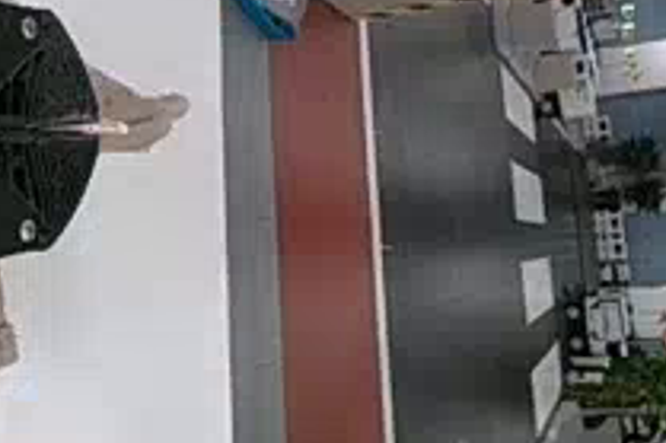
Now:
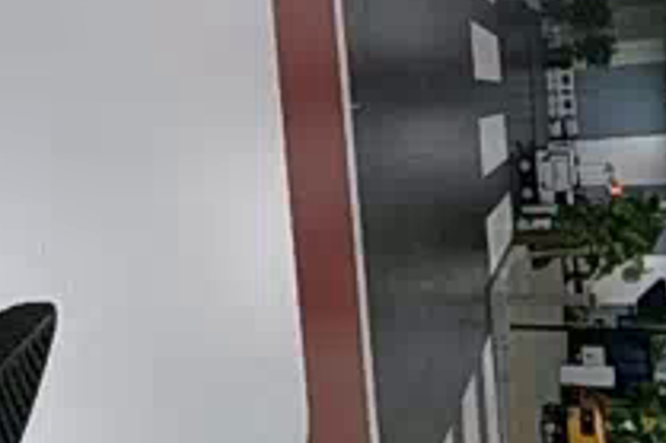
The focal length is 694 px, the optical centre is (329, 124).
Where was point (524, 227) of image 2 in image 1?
[574, 381]
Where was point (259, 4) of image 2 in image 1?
[202, 160]
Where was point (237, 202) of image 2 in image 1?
[152, 378]
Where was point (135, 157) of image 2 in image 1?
[14, 331]
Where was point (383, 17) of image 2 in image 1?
[418, 157]
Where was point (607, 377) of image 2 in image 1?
out of view
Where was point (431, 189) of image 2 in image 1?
[469, 337]
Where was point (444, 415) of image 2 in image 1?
out of view
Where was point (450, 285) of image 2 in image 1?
out of view
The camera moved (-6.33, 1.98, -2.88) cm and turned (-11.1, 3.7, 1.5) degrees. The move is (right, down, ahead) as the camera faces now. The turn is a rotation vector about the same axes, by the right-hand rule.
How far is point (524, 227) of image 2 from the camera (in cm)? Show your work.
In image 1: (574, 381)
Lens distortion: small
Without the rotation = (574, 381) rotated by (11.1, -3.7, -1.5) degrees = (518, 228)
Parallax in x = 518 - 524 = -6 px, too small to triangulate
Depth ≈ 879.6 cm
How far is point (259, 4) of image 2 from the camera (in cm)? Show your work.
In image 1: (202, 160)
Lens distortion: small
Without the rotation = (202, 160) rotated by (11.1, -3.7, -1.5) degrees = (153, 28)
Parallax in x = 153 - 259 = -106 px
Pixels from centre = 153 - 329 = -176 px
Depth = (focal length × move right - pixels from centre × move ahead) / parallax = (694 × (-6.33) - (-176) × (-2.88)) / (-106) = (-4393.02 - 506.88) / (-106) = -4899.9 / (-106) = 46.2 cm
